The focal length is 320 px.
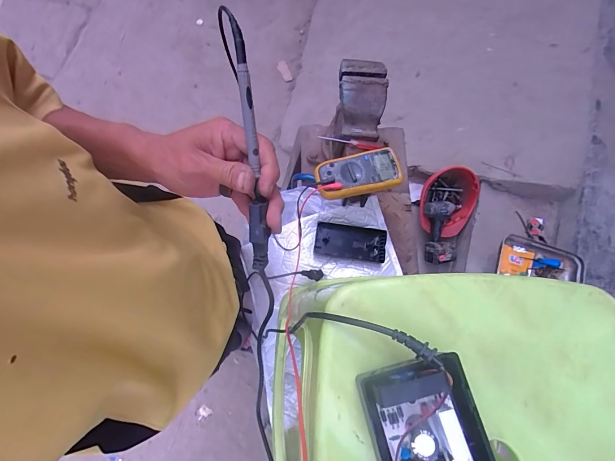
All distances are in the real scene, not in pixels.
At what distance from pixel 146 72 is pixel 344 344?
1.87 m

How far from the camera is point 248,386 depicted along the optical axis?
1.31 metres

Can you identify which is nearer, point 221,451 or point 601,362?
point 601,362

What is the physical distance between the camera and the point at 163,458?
4.066 feet

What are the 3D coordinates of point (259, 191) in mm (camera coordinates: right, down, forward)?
(-43, -35, 288)

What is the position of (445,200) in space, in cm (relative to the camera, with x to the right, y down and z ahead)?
(54.0, -11.6, 125.6)

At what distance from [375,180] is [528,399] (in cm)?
46.3

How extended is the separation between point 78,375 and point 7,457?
0.05 m

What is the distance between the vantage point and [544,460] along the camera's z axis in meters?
0.25

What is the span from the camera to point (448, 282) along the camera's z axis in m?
0.29

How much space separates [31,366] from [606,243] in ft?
4.83

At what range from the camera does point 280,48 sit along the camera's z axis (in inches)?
66.44

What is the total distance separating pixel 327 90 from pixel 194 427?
155.6cm

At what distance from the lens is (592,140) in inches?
47.03

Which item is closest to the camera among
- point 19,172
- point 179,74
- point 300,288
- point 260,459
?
point 19,172

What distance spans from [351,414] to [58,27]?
225.6cm

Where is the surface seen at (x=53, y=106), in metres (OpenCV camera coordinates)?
(-0.285, -0.139, 0.360)

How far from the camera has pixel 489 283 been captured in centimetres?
29.2

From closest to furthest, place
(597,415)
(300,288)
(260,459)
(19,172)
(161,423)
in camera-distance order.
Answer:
(19,172)
(597,415)
(161,423)
(300,288)
(260,459)

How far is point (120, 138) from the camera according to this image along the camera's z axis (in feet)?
1.07

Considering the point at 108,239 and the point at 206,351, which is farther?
the point at 206,351

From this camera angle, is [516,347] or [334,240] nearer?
[516,347]

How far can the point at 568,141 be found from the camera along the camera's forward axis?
1.21 m
